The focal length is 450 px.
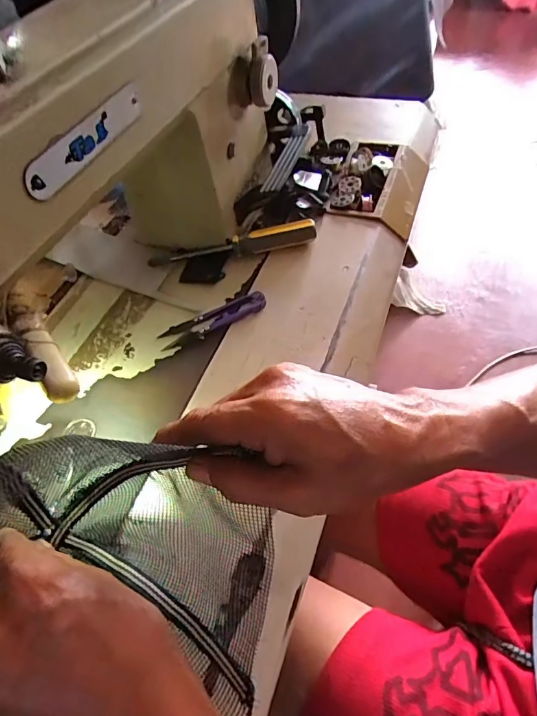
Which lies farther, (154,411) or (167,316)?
(167,316)

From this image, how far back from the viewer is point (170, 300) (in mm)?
436

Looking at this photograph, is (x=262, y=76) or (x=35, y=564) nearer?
(x=35, y=564)

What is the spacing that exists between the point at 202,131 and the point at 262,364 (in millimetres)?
201

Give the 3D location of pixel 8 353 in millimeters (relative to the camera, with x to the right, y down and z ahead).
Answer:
(-139, -3, 241)

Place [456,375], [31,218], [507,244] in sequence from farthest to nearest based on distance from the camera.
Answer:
1. [507,244]
2. [456,375]
3. [31,218]

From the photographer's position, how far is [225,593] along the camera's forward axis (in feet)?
0.90

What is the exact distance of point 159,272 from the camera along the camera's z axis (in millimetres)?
458

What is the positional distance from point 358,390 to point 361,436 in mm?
30

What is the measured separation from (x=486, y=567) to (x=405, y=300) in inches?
43.00

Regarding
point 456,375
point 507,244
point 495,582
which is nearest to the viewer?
point 495,582

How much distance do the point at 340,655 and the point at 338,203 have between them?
1.403 ft

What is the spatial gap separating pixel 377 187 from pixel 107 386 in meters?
0.36

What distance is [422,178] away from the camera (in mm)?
541

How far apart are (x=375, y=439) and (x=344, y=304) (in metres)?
0.22

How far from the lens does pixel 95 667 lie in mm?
192

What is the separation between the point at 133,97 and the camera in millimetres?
287

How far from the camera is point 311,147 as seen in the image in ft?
1.86

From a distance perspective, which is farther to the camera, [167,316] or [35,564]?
[167,316]

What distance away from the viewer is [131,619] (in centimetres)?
20.9

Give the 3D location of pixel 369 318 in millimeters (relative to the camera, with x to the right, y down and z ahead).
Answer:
(94, -37, 418)

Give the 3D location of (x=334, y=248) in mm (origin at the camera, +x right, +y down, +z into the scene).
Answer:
(67, -111, 455)

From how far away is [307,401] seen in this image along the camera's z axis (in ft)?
0.67
